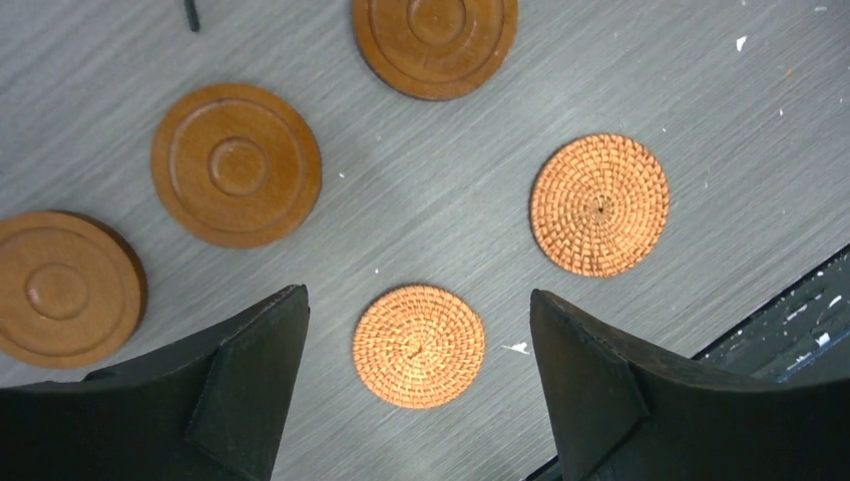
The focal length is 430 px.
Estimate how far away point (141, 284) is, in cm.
29.6
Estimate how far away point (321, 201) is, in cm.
30.7
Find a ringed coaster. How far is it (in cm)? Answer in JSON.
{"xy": [235, 155], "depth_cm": 29.1}
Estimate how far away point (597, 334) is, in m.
0.099
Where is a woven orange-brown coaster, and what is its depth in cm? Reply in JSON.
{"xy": [420, 330], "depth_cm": 32.4}
